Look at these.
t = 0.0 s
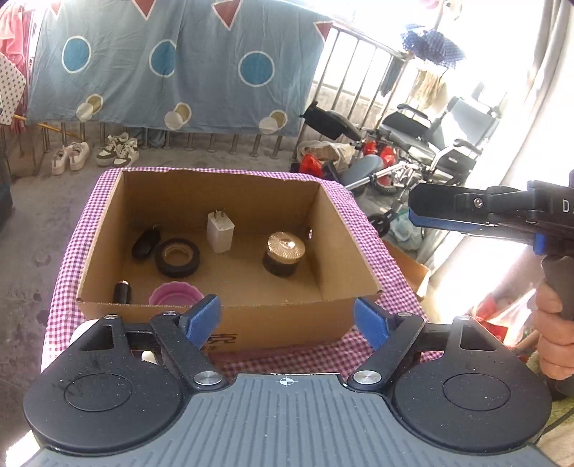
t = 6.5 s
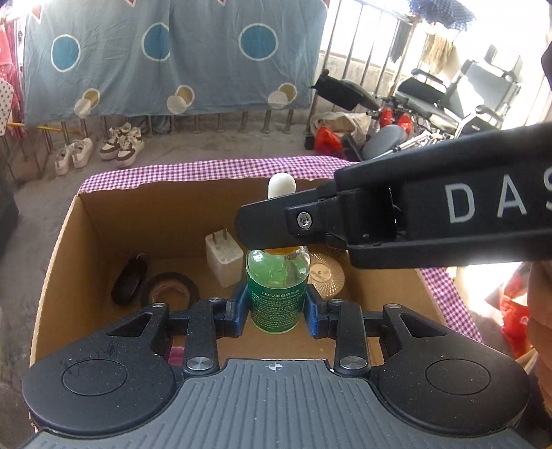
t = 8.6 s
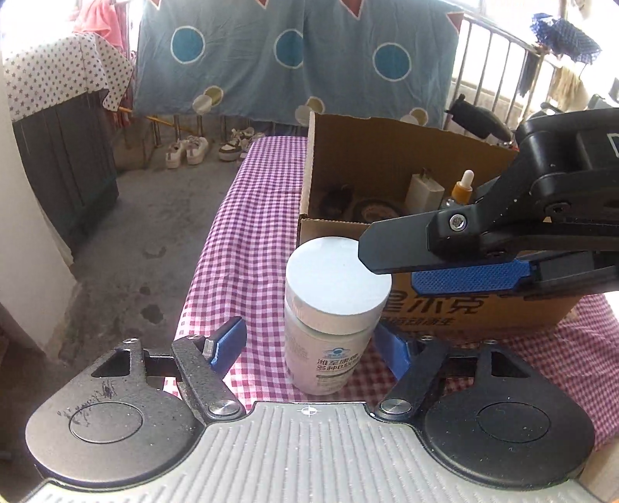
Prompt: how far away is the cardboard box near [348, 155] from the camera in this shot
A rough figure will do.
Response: About 33 cm

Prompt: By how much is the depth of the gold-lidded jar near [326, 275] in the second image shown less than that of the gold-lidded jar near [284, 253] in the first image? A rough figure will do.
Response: 12 cm

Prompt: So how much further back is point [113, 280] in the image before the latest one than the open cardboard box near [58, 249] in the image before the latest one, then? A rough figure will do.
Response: About 9 cm

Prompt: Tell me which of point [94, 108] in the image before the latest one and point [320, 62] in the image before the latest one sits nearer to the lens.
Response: Point [94, 108] in the image before the latest one

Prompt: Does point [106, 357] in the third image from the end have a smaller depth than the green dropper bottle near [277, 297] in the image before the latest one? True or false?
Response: True

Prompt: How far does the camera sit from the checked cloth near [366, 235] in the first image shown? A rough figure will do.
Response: About 53 cm

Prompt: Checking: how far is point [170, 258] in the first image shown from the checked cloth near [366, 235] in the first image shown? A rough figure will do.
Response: About 37 cm

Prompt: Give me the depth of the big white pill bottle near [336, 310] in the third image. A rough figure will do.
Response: About 11 cm

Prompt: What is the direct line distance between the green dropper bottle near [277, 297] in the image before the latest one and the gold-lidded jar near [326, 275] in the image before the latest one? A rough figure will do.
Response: About 15 cm

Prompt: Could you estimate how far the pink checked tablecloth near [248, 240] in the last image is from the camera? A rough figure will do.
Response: About 29 cm

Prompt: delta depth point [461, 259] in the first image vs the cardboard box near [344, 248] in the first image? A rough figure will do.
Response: About 71 cm

